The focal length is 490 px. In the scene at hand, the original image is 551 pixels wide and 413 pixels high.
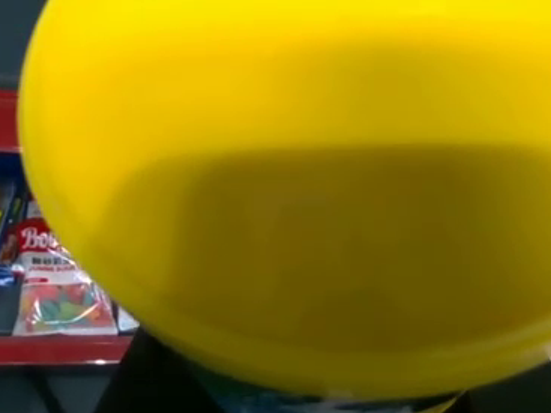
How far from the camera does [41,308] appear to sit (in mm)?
643

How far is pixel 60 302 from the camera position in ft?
2.133

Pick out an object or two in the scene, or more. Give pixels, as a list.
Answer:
- yellow lid (368,147)

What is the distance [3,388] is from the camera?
94.7cm

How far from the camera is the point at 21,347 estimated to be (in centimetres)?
62.8

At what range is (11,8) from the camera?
362 mm

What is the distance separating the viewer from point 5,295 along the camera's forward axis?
648mm
